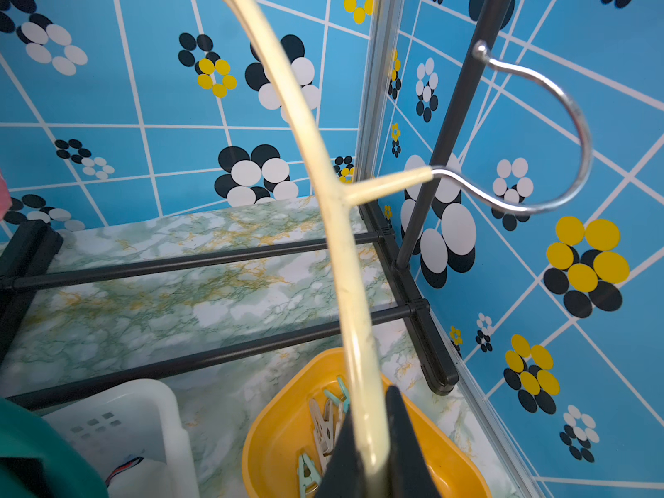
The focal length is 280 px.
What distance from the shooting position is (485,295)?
389 millimetres

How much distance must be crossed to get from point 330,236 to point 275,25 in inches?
19.33

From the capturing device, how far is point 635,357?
0.728ft

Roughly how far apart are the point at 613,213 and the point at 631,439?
0.208m

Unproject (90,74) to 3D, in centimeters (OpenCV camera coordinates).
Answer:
(-32.6, -22.4, 42.5)

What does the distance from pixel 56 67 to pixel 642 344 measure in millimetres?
729

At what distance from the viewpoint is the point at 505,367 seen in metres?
0.375

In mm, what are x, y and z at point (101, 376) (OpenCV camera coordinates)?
(-264, 138, 365)

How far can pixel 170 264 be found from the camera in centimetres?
49.0

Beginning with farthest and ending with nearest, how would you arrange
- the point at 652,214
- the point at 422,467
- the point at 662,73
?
the point at 652,214, the point at 662,73, the point at 422,467

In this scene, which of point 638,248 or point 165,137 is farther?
point 165,137

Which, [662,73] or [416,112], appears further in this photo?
[416,112]

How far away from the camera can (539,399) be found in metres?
0.328

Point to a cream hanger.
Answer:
(332, 206)

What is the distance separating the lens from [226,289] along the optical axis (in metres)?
0.482

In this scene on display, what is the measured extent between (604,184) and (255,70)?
502mm

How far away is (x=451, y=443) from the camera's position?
11.64 inches

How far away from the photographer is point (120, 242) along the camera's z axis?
53.1 cm
